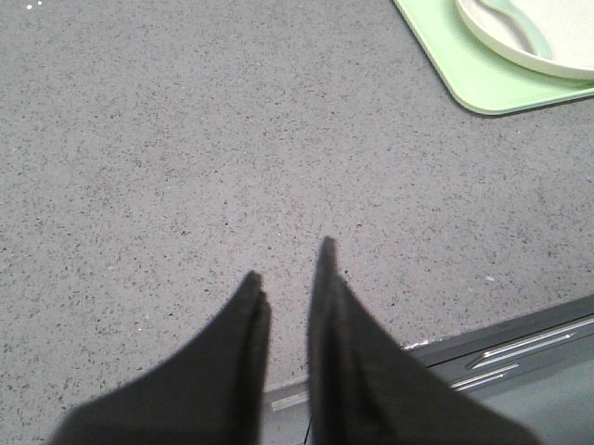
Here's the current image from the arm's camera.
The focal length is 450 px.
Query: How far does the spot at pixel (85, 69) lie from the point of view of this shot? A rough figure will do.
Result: 0.45 m
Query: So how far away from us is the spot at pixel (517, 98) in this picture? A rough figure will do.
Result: 0.43 m
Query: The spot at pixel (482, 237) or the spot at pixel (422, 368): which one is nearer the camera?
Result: the spot at pixel (422, 368)
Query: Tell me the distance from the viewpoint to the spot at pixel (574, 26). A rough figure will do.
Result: 0.49 m
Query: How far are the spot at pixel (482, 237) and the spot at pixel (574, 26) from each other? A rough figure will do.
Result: 0.29 m
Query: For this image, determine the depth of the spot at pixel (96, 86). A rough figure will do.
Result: 0.44 m
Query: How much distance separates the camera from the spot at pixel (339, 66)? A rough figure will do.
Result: 0.46 m
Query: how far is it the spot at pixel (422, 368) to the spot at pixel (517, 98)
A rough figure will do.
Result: 0.42 m
